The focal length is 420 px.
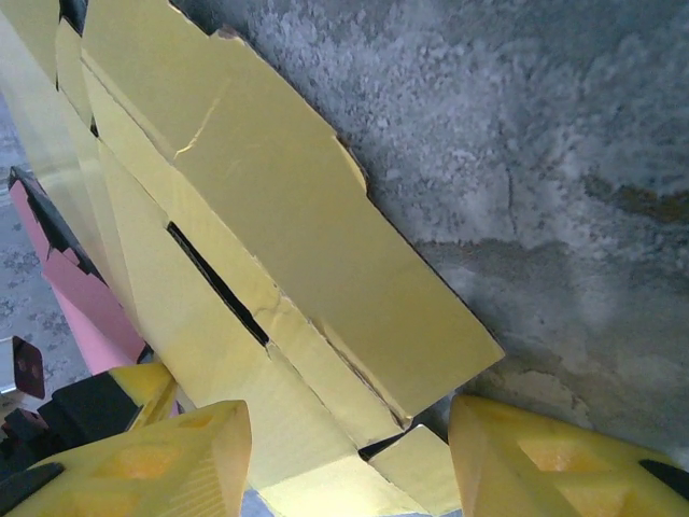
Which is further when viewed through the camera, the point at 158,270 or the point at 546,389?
the point at 158,270

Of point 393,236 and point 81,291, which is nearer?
point 393,236

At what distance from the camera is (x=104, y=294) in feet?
1.135

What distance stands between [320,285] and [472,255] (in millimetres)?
34

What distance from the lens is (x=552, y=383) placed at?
7.3cm

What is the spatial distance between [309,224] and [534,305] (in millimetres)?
46

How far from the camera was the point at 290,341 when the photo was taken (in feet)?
0.367

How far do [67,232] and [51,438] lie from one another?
20.1 centimetres

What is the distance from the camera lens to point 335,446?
0.132m

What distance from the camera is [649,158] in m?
0.049

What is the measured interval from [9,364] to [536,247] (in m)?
0.344

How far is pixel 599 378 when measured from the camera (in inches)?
2.61

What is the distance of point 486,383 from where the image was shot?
0.280 feet

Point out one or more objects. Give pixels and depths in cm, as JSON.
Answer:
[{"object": "paper box", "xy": [280, 217], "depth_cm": 9.2}]

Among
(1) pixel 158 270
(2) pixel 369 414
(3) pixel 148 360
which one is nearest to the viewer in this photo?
(2) pixel 369 414

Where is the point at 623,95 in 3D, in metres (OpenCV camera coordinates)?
(0.032, -0.019, 0.048)

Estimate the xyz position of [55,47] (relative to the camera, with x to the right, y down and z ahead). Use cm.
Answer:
(-10.8, -7.8, 15.4)

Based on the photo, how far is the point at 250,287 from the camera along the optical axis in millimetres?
110
